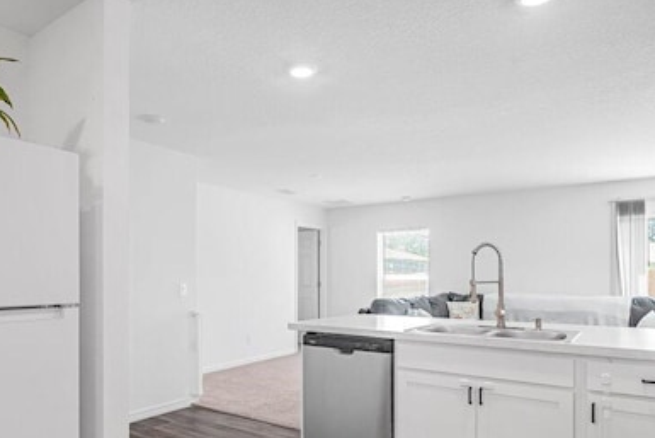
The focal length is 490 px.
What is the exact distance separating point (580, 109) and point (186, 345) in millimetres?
3766

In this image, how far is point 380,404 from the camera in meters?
2.73

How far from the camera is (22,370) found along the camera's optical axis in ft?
4.87

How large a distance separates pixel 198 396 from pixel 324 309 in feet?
13.9

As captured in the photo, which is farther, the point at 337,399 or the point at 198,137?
the point at 198,137

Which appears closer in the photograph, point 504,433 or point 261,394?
point 504,433

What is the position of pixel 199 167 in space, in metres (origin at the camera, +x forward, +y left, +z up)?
(5.27, 1.39, 0.53)

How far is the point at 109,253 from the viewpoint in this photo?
1961 millimetres

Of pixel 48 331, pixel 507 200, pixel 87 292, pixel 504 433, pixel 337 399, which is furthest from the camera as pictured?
pixel 507 200

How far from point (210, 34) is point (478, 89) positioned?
1716 mm

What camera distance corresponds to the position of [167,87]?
122 inches

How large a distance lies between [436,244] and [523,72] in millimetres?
4975

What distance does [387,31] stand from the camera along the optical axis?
2.48m

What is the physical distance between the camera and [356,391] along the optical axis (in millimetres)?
2814

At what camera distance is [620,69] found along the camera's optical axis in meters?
3.02

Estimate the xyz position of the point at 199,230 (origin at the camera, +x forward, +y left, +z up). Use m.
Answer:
(6.06, 1.62, -0.17)

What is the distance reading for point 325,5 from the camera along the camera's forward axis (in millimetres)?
2245

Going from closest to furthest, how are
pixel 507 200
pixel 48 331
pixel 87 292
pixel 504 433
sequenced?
pixel 48 331 < pixel 87 292 < pixel 504 433 < pixel 507 200

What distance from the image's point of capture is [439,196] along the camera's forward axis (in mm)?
7700

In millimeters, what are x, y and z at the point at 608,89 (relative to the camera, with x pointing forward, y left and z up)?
(3324, -1756, 792)

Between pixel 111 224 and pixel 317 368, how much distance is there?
5.19ft

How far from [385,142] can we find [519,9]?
220 centimetres

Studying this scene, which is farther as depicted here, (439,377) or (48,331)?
(439,377)
